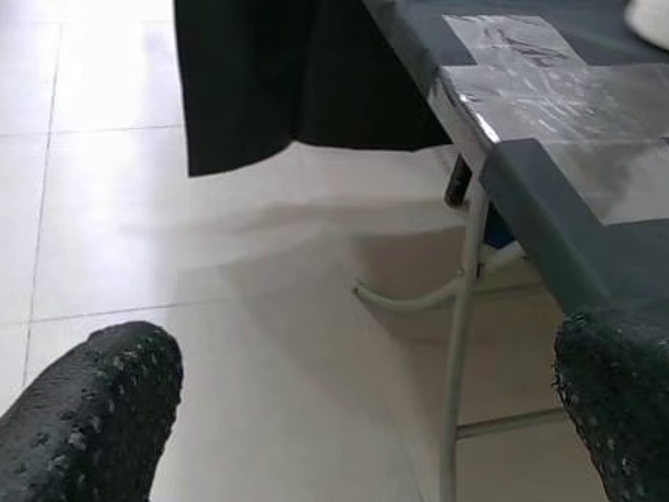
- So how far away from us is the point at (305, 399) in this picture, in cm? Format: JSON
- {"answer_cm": 91.3}
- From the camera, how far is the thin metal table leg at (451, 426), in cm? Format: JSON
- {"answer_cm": 79.1}
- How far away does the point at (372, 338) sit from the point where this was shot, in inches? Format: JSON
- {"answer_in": 39.6}
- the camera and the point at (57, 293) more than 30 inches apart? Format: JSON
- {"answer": true}
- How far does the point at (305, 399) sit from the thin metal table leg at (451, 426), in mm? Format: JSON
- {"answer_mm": 232}
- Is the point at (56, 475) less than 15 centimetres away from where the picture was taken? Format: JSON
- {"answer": true}
